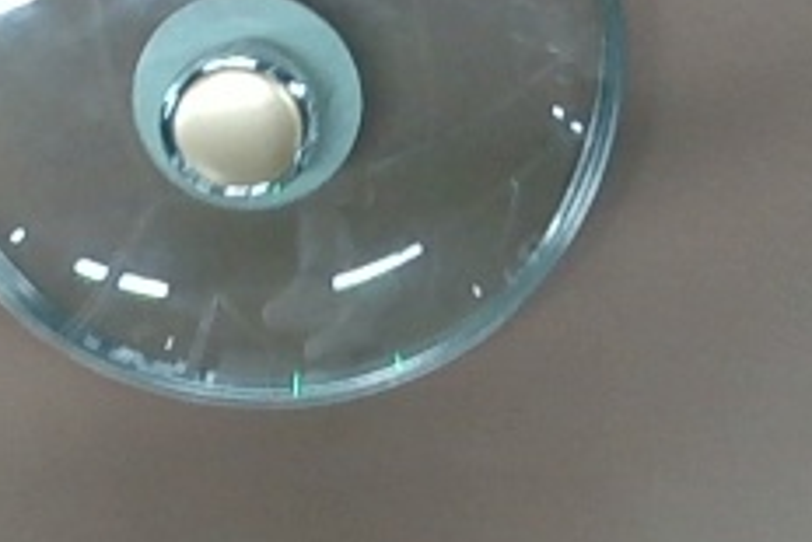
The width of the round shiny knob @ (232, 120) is 1.6 in.
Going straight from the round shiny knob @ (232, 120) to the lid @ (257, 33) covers 1.3 in.
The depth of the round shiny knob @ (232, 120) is 15.3 in.
